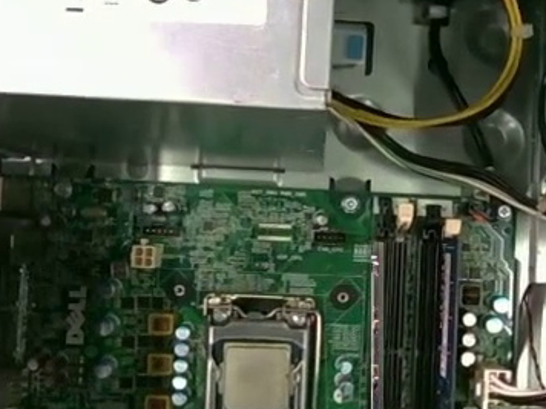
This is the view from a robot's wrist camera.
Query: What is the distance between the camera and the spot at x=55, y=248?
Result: I'd estimate 29.1cm.
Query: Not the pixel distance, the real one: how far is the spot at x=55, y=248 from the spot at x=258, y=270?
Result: I get 9.3cm.
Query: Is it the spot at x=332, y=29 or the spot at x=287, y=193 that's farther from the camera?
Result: The spot at x=287, y=193 is the more distant one.
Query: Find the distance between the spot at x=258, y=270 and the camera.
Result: Approximately 28.5cm.
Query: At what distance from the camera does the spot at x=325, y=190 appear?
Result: Its depth is about 28.4cm.
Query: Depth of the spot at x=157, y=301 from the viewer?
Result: Approximately 28.6cm.
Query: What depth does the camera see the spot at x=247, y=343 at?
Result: About 27.8cm from the camera.
